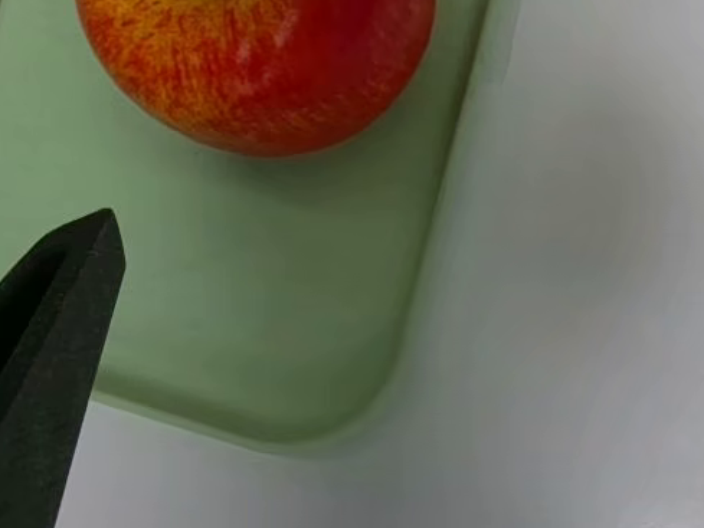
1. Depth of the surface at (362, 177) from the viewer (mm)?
255
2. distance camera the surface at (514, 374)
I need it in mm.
244
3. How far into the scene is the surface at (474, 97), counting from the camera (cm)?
25.1
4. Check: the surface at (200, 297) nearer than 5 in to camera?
No.
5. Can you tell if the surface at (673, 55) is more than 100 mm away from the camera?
Yes.
